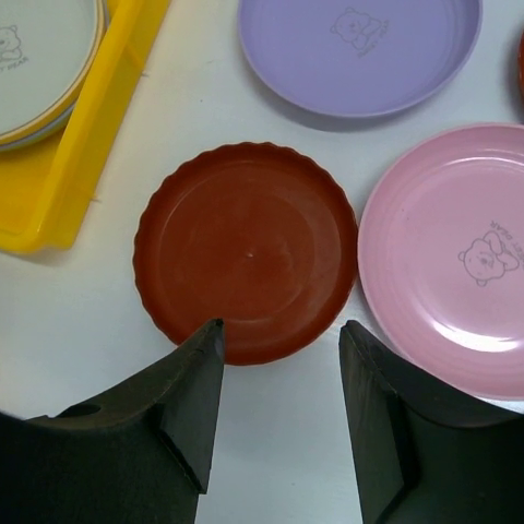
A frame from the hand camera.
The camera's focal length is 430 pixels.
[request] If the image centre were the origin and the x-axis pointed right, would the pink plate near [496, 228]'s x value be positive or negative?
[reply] Positive
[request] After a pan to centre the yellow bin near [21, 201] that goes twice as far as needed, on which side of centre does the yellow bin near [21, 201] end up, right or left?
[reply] Right
